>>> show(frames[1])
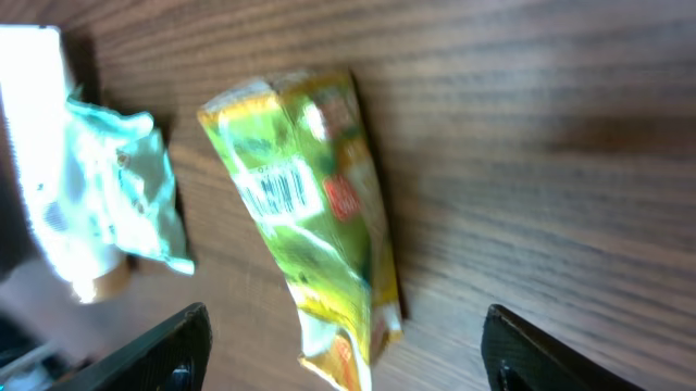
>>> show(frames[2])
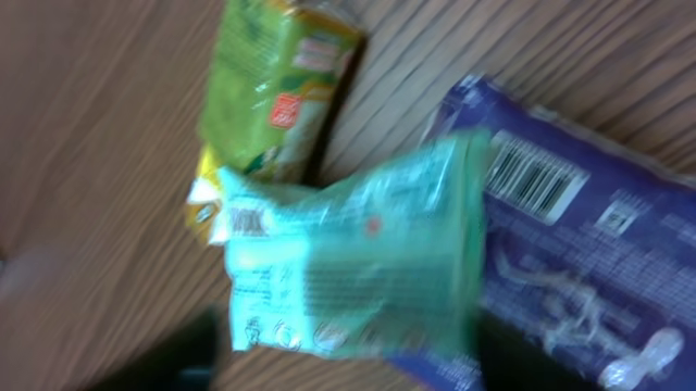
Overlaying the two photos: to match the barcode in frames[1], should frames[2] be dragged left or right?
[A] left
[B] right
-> A
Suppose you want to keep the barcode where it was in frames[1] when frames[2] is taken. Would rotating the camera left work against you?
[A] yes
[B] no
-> A
